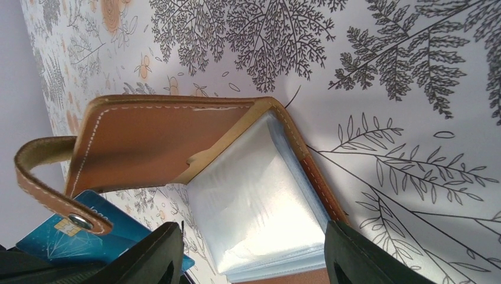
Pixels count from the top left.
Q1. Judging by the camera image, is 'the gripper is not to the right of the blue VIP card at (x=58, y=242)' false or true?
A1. false

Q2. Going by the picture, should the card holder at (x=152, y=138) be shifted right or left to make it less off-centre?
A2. right

